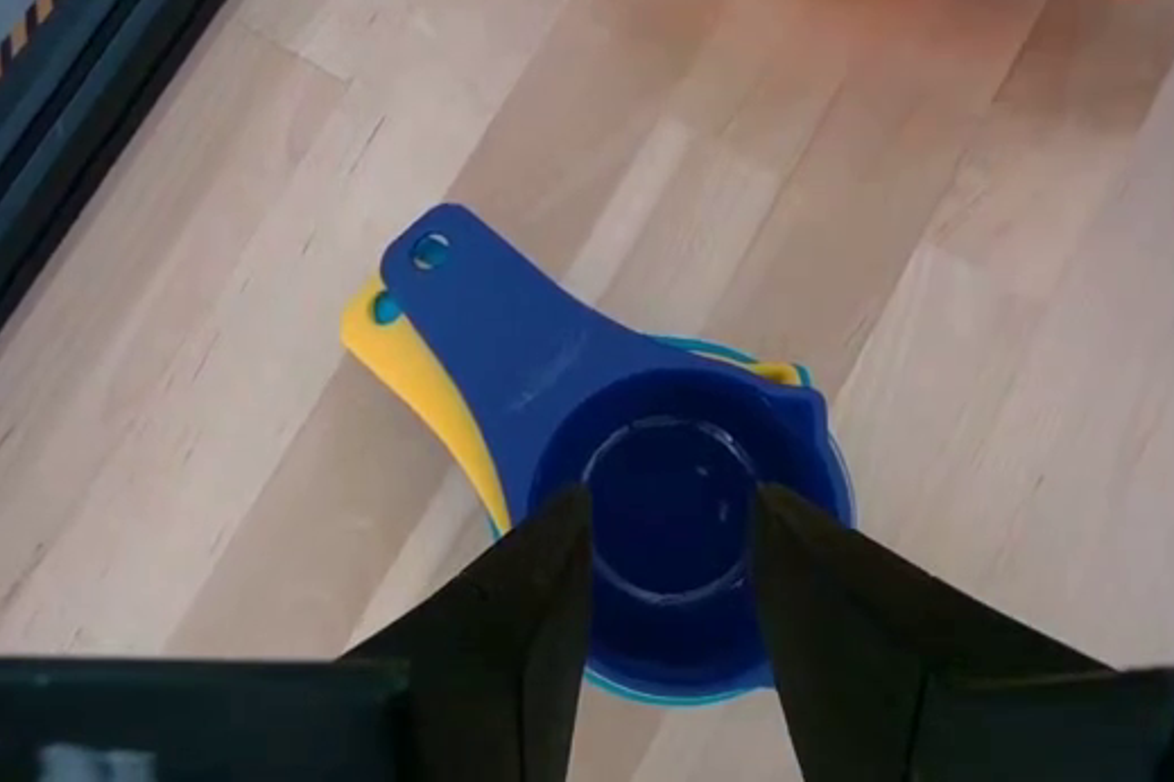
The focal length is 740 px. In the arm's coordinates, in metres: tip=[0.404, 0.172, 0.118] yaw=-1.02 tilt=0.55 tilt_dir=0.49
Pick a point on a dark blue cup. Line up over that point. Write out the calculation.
Dark blue cup: pixel (616, 457)
Going straight down, the gripper lands at: (631, 519)
Gap right in the image ≈ -0.004 m
Gap up in the image ≈ 0.015 m
Image right, in the arm's axes = (cos(yaw), sin(yaw)) = (cos(-1.02), sin(-1.02)) = (0.523, -0.852)
Image up, in the arm's axes = (-sin(yaw), cos(yaw)) = (0.852, 0.523)
Move = gap right · image right + gap up · image up = -0.004 · (0.523, -0.852) + 0.015 · (0.852, 0.523) = (0.011, 0.011) m
Goal = tip + move = (0.404, 0.172) + (0.011, 0.011) = (0.415, 0.183) m
Length of the move = √(0.011² + 0.011²) = 0.016 m
Lined up before the move (within 0.02 m)? 0.016 < 0.02, so yes
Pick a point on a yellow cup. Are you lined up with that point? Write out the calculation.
Yellow cup: pixel (412, 376)
Going straight down, the gripper lands at: (631, 519)
Gap right in the image ≈ -0.055 m
Gap up in the image ≈ 0.035 m
Image right, in the arm's axes = (cos(yaw), sin(yaw)) = (cos(-1.02), sin(-1.02)) = (0.523, -0.852)
Image up, in the arm's axes = (-sin(yaw), cos(yaw)) = (0.852, 0.523)
Move = gap right · image right + gap up · image up = -0.055 · (0.523, -0.852) + 0.035 · (0.852, 0.523) = (0.001, 0.065) m
Goal = tip + move = (0.404, 0.172) + (0.001, 0.065) = (0.405, 0.237) m
Length of the move = √(0.001² + 0.065²) = 0.065 m
Lined up (within 0.02 m)? 0.065 ≥ 0.02, so no
